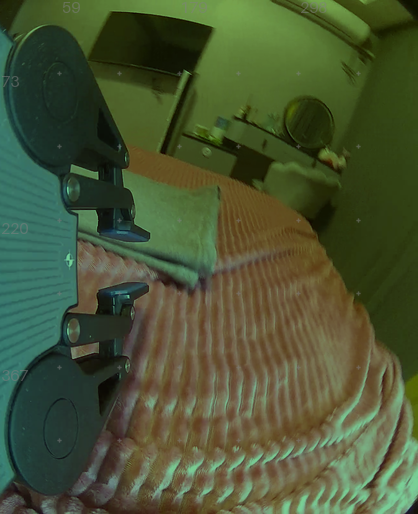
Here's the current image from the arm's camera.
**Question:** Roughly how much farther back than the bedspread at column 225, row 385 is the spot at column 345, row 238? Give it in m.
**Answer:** Approximately 1.09 m.

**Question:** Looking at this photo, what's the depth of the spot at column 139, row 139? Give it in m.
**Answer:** 1.96 m or so.

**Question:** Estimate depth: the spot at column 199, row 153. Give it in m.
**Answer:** I'd say 1.52 m.

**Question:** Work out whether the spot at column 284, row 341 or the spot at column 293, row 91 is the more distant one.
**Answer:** Looks like the spot at column 293, row 91.

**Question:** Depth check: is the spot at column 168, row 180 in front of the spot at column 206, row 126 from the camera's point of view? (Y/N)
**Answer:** Y

